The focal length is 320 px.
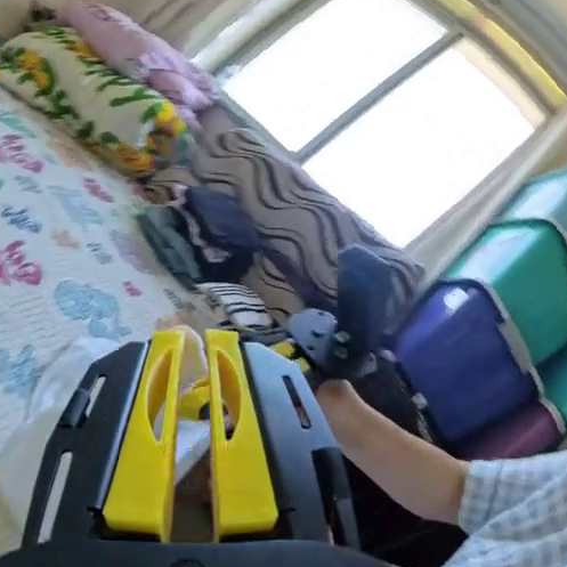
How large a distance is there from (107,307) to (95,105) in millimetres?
882

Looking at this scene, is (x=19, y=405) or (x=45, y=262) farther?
(x=45, y=262)

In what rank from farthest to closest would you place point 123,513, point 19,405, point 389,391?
point 389,391
point 19,405
point 123,513

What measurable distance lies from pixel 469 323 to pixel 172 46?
1.868 m

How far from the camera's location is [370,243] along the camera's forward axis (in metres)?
1.210

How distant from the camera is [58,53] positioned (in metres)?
0.871

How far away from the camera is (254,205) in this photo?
1.221 m

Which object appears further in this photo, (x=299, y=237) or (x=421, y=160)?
(x=421, y=160)

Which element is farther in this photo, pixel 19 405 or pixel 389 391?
pixel 389 391

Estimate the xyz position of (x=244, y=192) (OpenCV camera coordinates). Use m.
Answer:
(-0.139, -0.355, 1.229)

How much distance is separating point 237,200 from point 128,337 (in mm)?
817

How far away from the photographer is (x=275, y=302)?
118.2 centimetres

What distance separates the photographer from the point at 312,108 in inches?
66.37

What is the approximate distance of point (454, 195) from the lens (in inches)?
61.36

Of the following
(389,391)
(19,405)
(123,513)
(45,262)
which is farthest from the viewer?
(389,391)

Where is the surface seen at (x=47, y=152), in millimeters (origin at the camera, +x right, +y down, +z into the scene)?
(-659, -419, 735)

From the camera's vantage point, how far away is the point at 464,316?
84.7 centimetres

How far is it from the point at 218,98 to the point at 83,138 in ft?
2.389

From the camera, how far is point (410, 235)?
163.3 centimetres

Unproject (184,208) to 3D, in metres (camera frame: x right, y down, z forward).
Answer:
(-0.296, -0.238, 0.950)

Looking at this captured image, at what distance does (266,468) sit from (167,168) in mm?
1418

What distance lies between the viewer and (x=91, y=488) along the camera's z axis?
0.051 metres

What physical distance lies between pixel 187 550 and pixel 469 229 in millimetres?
1397
